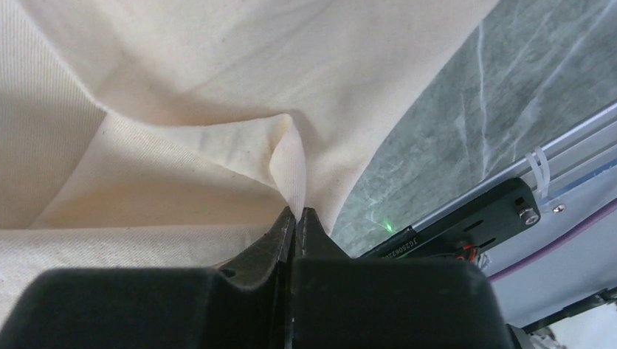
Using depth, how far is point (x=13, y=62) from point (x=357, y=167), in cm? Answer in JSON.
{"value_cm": 14}
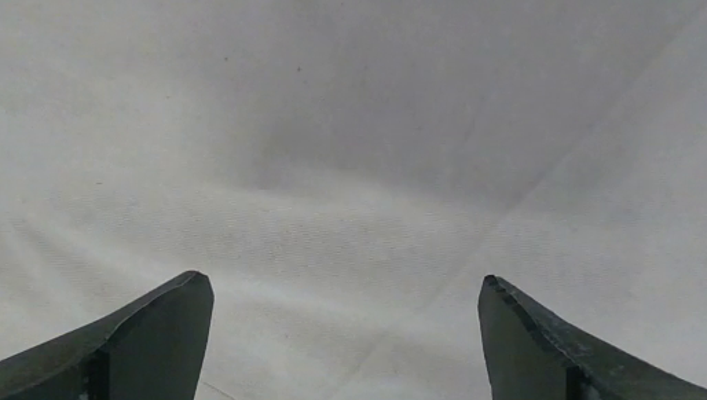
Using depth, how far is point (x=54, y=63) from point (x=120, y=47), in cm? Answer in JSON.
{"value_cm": 2}
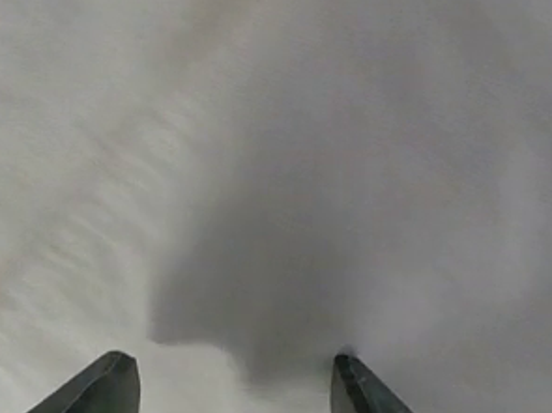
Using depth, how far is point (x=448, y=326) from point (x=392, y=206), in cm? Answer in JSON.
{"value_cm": 2}
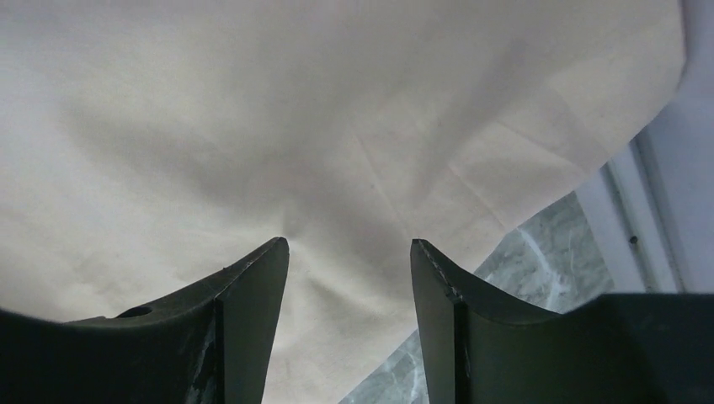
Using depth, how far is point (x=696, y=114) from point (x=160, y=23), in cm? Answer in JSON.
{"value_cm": 25}
